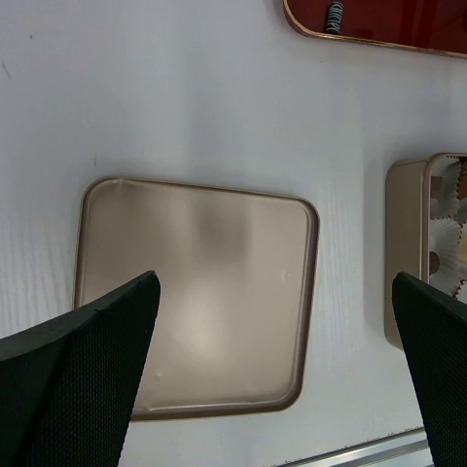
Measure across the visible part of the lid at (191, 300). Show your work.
True size ≈ 19.0 cm
Edge pixels: (179, 418), (203, 187)
Size in pixels = √((203 − 179)² + (418 − 187)²) = 232 px
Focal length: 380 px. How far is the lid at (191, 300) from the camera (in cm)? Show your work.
Distance from the camera = focal length × true size / size in pixels = 380 × 19.0 / 232 = 31.1 cm
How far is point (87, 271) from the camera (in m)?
0.282
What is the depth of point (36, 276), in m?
0.272
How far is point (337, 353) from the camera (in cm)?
35.4
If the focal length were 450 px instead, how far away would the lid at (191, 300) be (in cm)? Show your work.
Distance from the camera = focal length × true size / size in pixels = 450 × 19.0 / 232 = 36.9 cm
